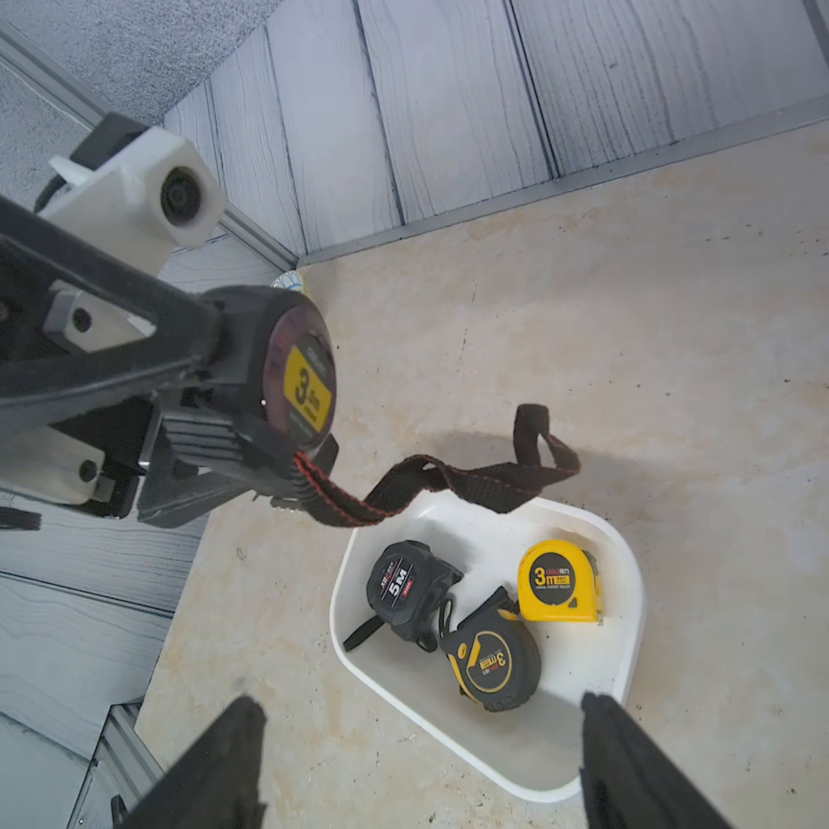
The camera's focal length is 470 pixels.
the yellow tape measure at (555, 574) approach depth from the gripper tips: 19.4 centimeters
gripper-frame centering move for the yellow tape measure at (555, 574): right by 9.0 centimeters, down by 13.9 centimeters
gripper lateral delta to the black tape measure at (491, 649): right by 4.6 centimeters
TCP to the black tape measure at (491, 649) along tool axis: 17.5 centimeters
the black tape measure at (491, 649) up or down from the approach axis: down
